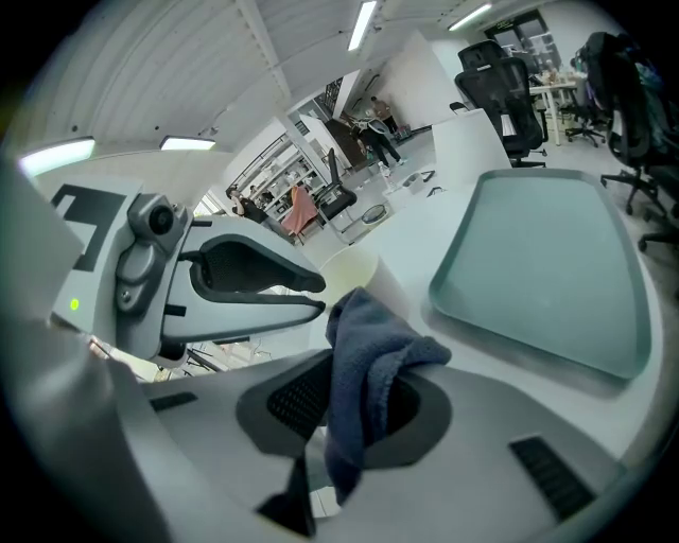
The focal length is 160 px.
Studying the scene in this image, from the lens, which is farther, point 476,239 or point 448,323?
point 476,239

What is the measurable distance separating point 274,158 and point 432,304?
4.150m

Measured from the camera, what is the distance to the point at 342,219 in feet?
8.599

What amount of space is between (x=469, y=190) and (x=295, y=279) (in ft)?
1.204

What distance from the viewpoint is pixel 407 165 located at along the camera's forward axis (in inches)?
108.53

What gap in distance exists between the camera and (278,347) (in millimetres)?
1394

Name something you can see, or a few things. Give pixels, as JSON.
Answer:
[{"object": "dark cloth", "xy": [366, 362]}]

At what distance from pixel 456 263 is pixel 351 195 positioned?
1.585 meters

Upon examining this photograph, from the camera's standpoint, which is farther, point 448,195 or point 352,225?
point 352,225

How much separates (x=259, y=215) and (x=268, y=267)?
2.862 metres

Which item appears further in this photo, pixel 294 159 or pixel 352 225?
pixel 294 159

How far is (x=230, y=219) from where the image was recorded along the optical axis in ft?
0.342

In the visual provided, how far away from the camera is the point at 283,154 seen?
10.180 feet

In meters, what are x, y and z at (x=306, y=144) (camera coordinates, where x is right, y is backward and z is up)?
(-0.867, -3.024, 2.831)

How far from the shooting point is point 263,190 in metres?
3.247

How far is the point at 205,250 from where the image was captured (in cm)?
8.6

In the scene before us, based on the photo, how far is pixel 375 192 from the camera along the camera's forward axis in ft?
8.815

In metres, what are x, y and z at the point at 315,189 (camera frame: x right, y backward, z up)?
(-0.660, -3.410, 1.850)
